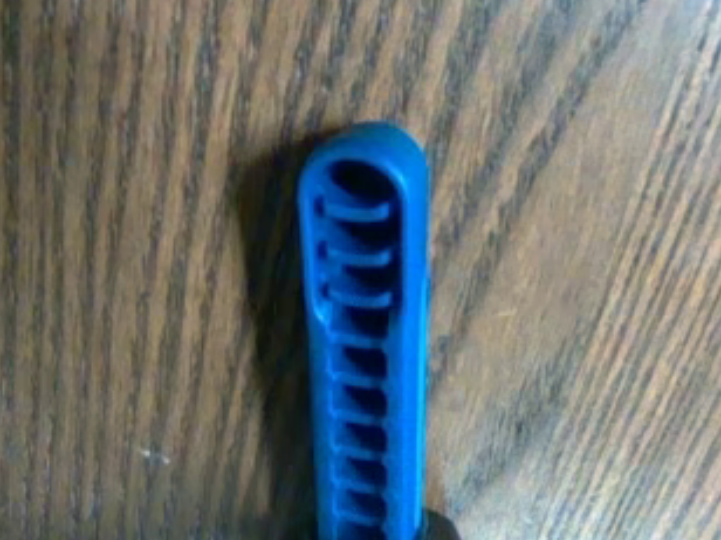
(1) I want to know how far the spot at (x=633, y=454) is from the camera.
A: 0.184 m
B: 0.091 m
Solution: B
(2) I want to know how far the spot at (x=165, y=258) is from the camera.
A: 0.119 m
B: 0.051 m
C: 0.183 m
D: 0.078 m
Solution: D
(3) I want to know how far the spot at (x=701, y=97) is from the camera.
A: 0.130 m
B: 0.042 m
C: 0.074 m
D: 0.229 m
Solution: C
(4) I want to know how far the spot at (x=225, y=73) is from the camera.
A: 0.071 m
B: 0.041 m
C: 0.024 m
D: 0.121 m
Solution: A
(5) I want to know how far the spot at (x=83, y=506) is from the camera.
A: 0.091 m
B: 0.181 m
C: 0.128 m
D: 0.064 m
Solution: A
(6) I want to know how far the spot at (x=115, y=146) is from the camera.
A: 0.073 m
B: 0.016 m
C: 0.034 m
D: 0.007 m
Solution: A
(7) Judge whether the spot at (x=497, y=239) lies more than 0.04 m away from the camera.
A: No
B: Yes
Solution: B
